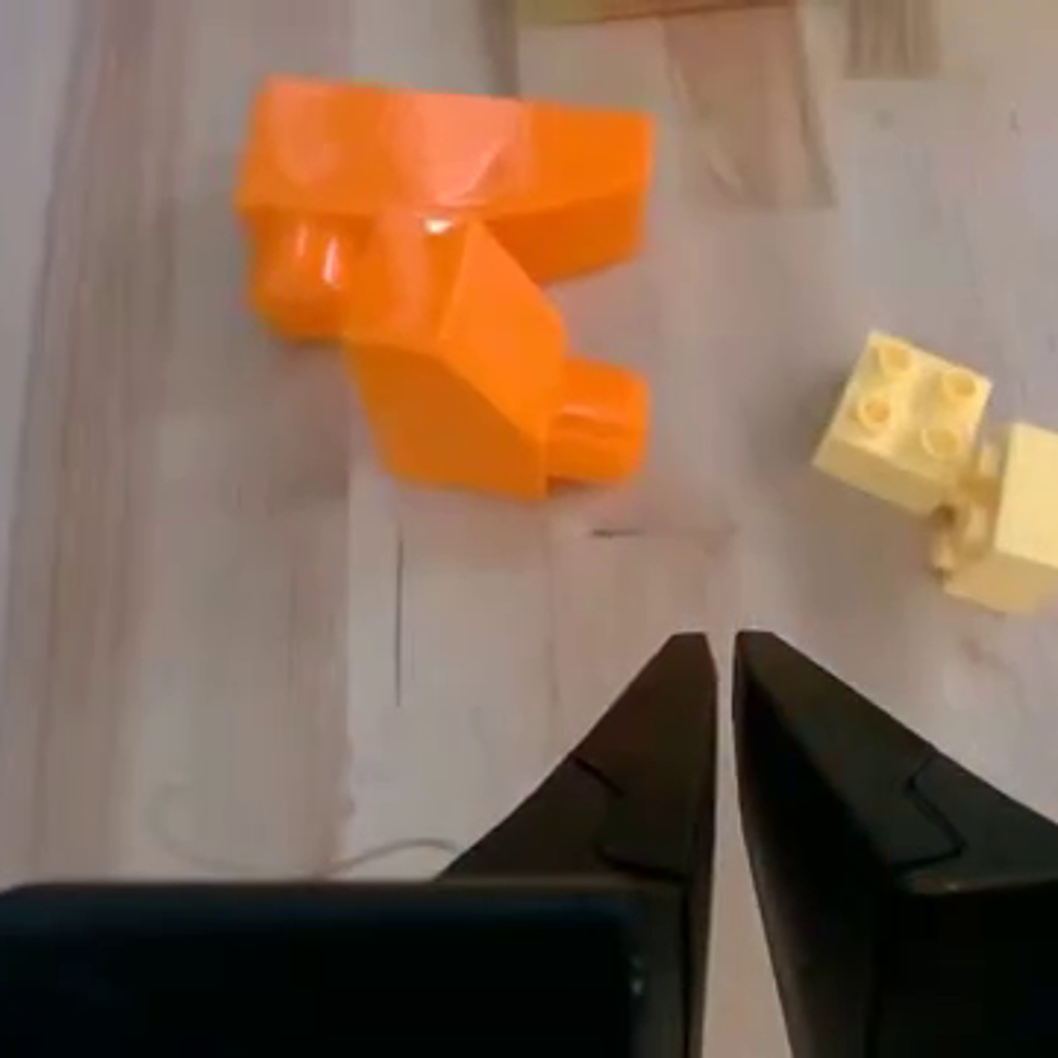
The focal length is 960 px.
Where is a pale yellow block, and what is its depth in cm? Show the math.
Position in the image: (900, 436)
Opposite edges: (876, 494), (937, 356)
Apparent span = sqrt((937 - 876)^2 + (494 - 356)^2) = 151 px
Physical span: about 3.5 cm
Distance from the camera = focal length * physical span / apparent span = 960 * 3.5 / 151 = 22.3 cm
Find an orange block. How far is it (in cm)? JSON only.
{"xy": [501, 415], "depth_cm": 19.0}
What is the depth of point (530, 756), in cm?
20.6
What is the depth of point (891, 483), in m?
0.227
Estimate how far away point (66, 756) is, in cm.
19.8
